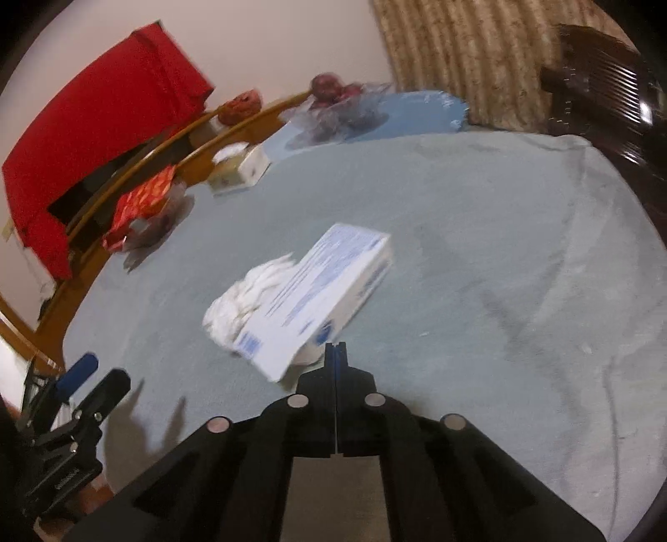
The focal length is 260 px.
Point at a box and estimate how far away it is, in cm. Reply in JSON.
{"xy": [327, 287], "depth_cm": 17.2}
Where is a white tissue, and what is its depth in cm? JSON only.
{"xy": [230, 311], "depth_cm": 19.3}
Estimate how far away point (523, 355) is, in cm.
12.5
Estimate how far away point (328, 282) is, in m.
0.174
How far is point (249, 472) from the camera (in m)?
0.048
